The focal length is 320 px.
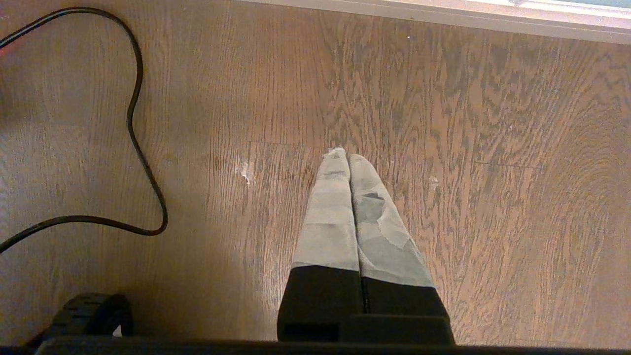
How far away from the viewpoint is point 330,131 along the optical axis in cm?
54.0

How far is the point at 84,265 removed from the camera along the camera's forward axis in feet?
1.83

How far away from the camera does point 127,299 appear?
0.57m

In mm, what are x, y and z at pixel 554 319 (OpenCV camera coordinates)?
(454, 268, 600)

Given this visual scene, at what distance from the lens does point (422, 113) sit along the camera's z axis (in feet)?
1.77

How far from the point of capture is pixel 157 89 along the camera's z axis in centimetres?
52.1

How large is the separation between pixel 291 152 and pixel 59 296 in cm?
49.5

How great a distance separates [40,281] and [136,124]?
1.107 ft

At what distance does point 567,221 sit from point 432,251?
0.838 ft

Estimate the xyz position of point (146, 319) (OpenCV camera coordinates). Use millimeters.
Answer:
(-314, 257, 576)

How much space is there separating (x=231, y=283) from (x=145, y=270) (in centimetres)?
15.6

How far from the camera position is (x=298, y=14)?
1.673 ft

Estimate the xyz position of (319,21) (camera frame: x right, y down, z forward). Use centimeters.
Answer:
(0.3, -25.8, 51.2)

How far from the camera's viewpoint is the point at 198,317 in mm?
578

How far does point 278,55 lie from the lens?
51.9 cm

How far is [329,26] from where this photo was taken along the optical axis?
1.687 feet

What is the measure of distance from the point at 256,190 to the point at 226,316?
243 millimetres

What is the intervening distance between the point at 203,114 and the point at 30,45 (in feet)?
0.96
